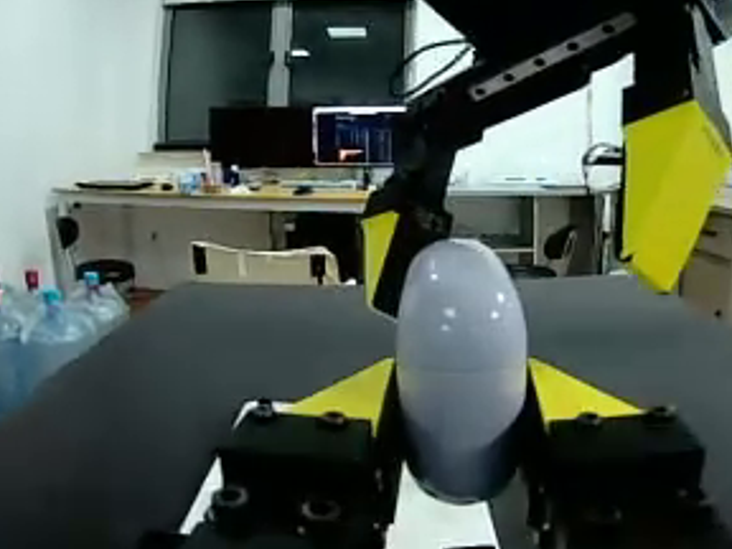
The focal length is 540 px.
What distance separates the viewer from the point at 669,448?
0.073 m

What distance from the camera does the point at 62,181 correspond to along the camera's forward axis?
2461mm

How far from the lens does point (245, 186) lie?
2.471 m

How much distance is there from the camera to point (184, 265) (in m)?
2.853

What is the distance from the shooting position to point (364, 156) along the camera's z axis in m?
2.601

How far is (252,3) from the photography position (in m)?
2.782

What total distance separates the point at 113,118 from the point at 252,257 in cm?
191.8

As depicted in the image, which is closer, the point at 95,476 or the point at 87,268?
the point at 95,476

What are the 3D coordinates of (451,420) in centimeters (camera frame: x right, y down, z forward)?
(1.5, 2.7, 9.5)

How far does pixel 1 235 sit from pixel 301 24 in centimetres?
199.2

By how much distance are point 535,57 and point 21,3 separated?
8.680 ft

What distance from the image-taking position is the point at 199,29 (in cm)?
286.9

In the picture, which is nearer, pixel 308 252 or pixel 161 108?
pixel 308 252

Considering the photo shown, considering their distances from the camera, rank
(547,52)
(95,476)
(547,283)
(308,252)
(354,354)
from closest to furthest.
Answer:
(547,52)
(95,476)
(354,354)
(547,283)
(308,252)

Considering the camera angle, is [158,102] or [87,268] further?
[158,102]

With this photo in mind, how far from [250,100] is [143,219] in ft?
3.023

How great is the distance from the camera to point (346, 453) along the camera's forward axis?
3.21 inches

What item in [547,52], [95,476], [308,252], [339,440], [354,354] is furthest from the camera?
[308,252]

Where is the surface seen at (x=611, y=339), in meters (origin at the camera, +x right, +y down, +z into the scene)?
(0.245, 0.075, 0.506)

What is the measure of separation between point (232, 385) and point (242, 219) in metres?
2.405

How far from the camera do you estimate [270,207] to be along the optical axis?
2.271 metres

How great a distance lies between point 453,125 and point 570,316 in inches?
17.42

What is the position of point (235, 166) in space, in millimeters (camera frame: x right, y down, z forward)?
(-649, -503, 2534)
